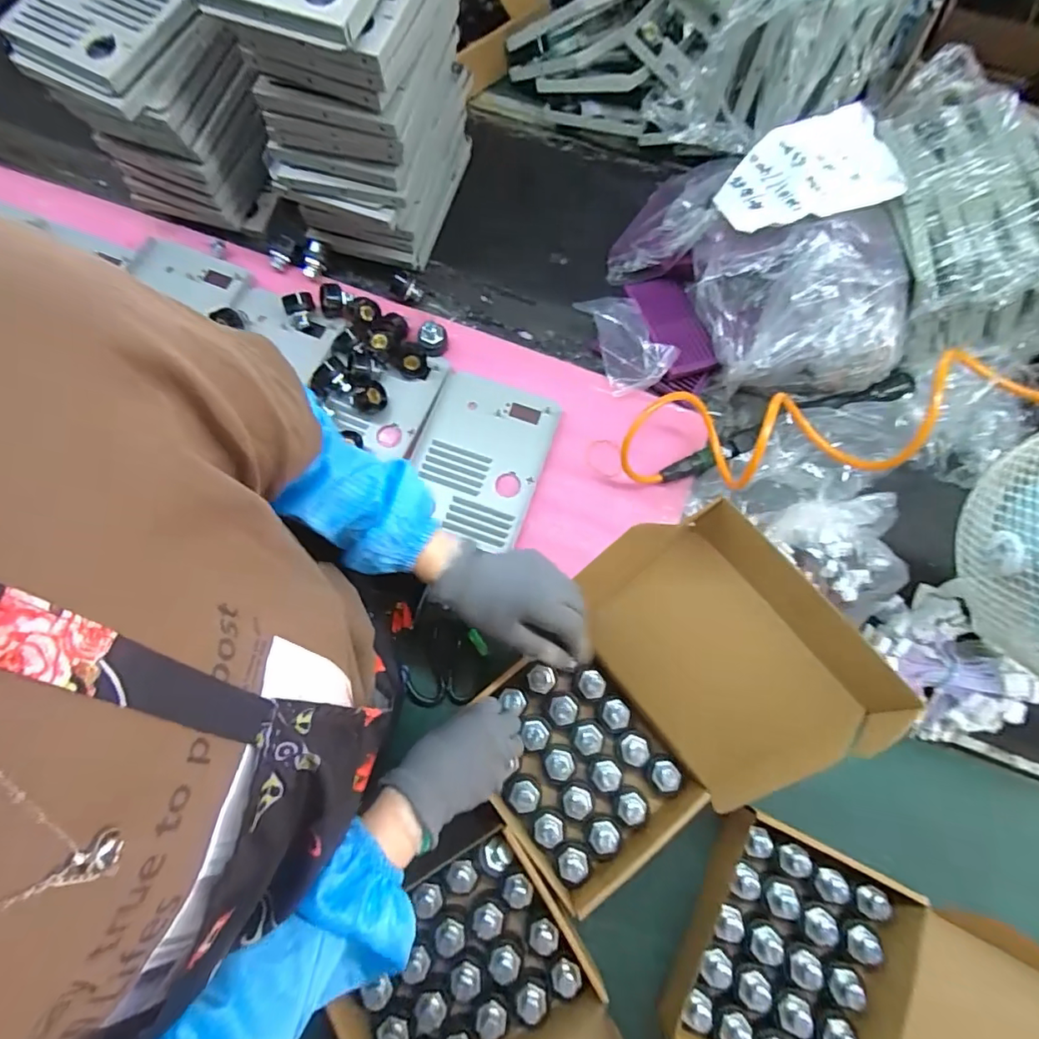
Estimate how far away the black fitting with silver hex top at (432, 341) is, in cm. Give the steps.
Edge pixels: (432, 320), (432, 357)
Physical size ~ 4.7 cm
Apparent size = 357 - 320 = 37 px
Focal length ~ 540 px
Depth = focal length * physical size / apparent size = 540 * 4.7 / 37 = 68.6 cm
